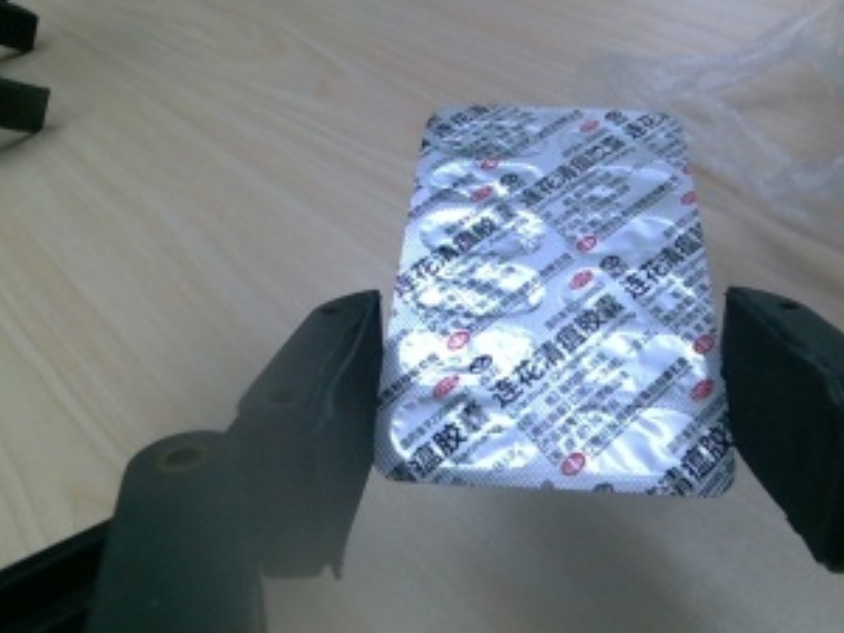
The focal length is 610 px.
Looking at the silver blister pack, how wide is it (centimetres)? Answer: 5.0 cm
